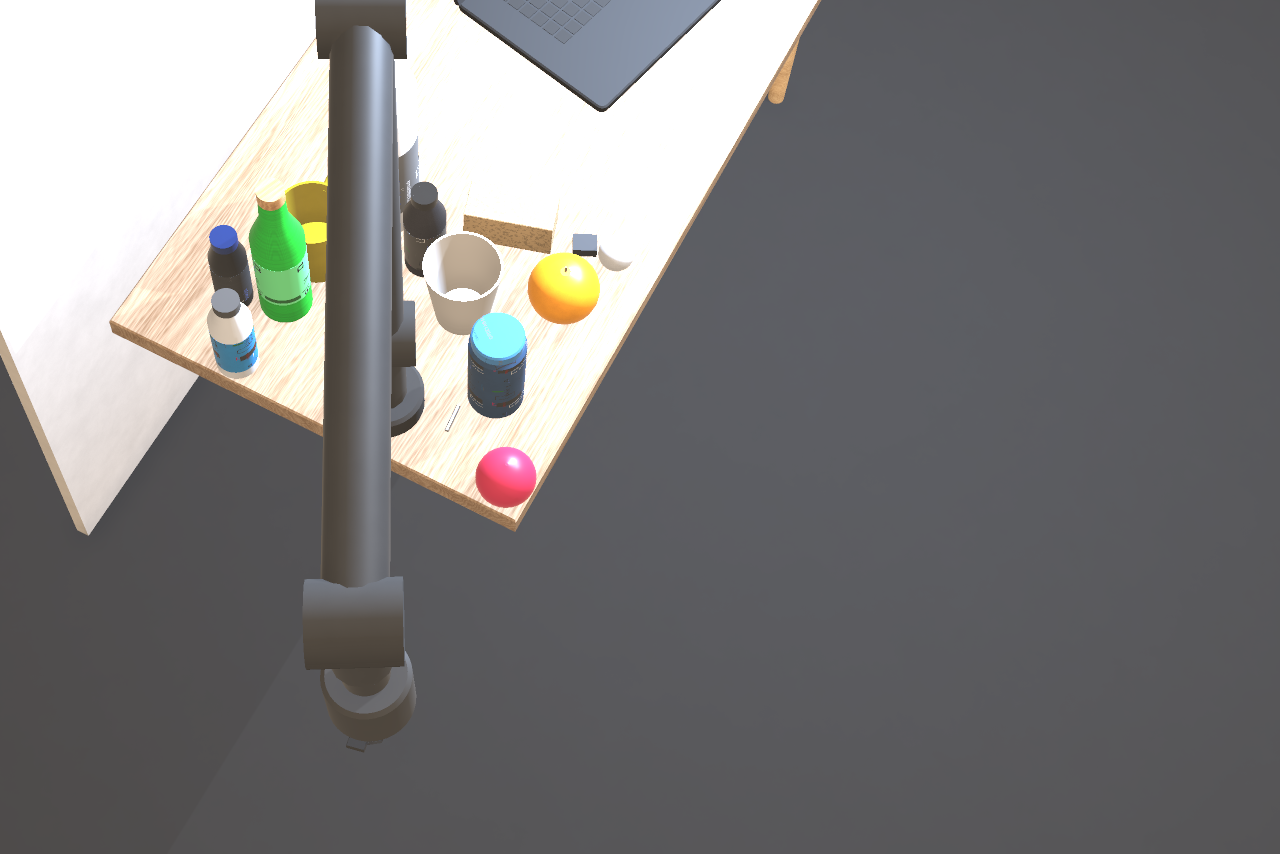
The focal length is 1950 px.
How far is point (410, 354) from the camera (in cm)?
202.2
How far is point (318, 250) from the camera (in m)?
2.185
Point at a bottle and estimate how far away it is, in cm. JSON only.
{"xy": [279, 256], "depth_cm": 209.5}
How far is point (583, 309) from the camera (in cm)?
220.7
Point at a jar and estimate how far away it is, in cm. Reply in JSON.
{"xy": [496, 365], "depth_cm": 208.0}
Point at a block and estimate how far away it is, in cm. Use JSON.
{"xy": [584, 245], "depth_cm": 228.5}
